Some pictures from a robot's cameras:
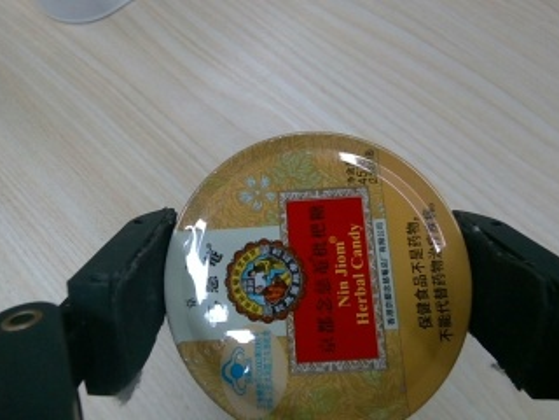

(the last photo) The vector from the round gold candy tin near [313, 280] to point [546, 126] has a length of nineteen centimetres.
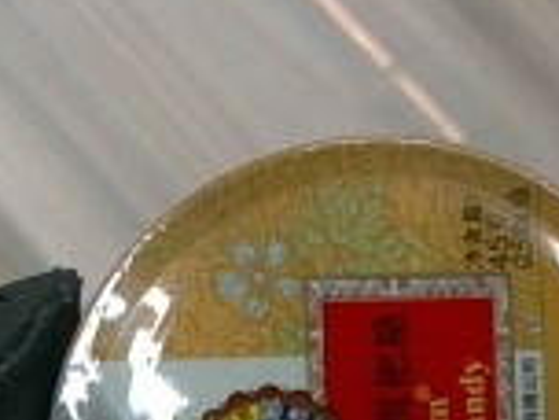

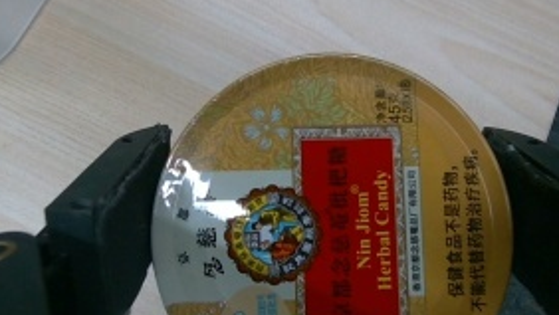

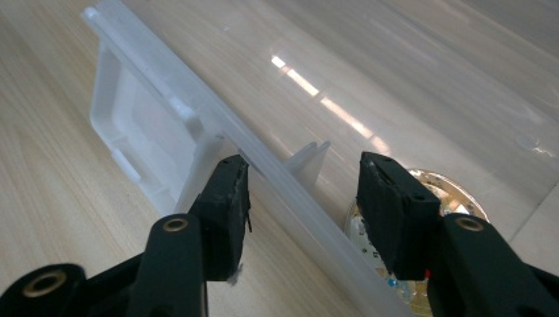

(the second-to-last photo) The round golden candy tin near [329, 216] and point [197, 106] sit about twelve centimetres from each other.
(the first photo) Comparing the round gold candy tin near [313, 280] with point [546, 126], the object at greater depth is point [546, 126].
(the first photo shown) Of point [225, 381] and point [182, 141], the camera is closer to point [225, 381].
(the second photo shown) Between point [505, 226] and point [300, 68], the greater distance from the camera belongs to point [300, 68].
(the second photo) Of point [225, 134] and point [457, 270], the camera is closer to point [457, 270].
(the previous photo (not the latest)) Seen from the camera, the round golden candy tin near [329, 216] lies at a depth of seven centimetres.
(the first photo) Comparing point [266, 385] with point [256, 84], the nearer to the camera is point [266, 385].
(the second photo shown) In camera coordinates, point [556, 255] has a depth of seven centimetres.
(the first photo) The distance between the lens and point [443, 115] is twenty centimetres.
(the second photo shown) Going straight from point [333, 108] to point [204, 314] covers fifteen centimetres.
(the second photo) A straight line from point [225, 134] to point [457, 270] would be fourteen centimetres long.
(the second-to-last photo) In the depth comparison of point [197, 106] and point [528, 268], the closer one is point [528, 268].
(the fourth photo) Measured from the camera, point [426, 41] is twenty-one centimetres away.
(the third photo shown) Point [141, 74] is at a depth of eighteen centimetres.
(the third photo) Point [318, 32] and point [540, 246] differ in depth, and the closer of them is point [540, 246].
